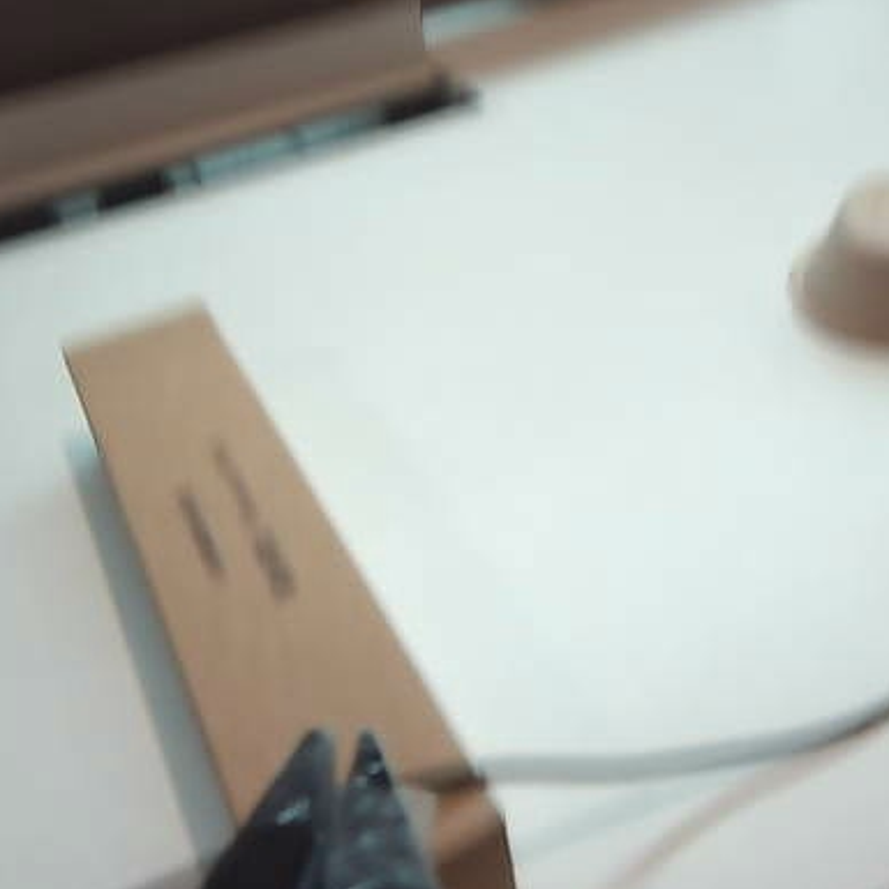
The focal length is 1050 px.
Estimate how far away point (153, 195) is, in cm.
70.7
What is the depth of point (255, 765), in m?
0.303
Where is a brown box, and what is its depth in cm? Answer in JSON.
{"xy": [287, 647], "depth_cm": 33.3}
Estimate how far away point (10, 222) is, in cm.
68.9
